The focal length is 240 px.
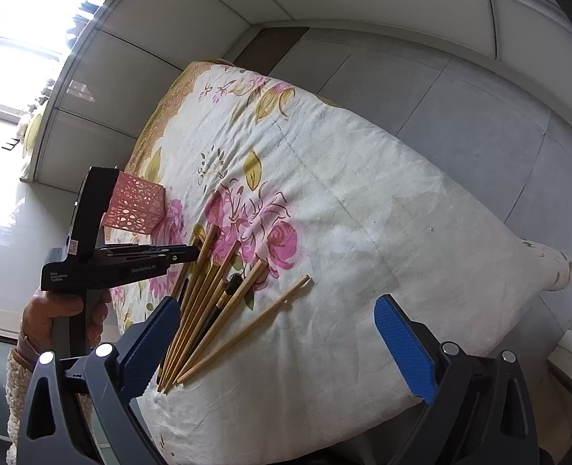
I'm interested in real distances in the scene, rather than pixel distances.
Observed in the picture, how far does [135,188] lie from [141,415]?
444 millimetres

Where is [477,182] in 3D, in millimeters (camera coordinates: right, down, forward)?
(363, -94, 343)

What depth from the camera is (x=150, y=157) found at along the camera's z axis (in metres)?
0.474

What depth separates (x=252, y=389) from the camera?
0.182 m

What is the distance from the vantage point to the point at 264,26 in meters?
0.869

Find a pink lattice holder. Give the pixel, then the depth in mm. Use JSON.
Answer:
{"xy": [135, 208], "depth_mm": 317}

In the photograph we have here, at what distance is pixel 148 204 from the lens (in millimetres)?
339

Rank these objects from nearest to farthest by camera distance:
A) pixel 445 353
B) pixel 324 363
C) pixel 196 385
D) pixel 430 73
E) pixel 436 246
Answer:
1. pixel 445 353
2. pixel 436 246
3. pixel 324 363
4. pixel 196 385
5. pixel 430 73

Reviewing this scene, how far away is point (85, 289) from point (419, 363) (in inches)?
8.88

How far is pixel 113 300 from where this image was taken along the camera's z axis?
0.486 m

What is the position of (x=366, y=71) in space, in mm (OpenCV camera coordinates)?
(227, -444, 535)

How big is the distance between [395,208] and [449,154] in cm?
38.2

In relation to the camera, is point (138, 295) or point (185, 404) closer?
point (185, 404)

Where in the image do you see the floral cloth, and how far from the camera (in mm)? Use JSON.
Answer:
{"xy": [360, 227], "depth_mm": 155}

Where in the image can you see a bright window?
(8, 32)

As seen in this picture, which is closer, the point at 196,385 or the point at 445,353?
the point at 445,353

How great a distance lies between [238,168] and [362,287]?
0.592 feet

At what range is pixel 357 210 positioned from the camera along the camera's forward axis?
0.159 metres

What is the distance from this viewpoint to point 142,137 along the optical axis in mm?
549

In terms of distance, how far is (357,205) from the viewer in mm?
160
